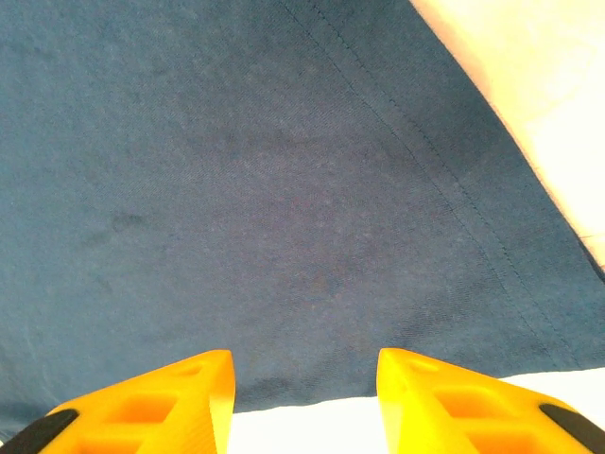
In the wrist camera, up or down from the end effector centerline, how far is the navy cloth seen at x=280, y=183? Looks like 2.5cm up.
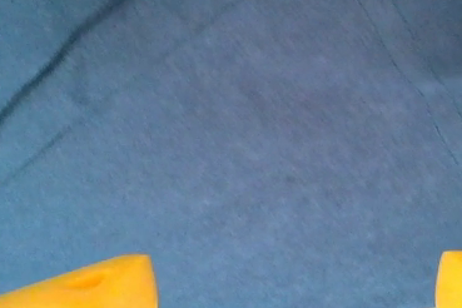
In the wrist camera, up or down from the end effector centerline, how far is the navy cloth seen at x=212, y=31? Looks like 3.4cm up.
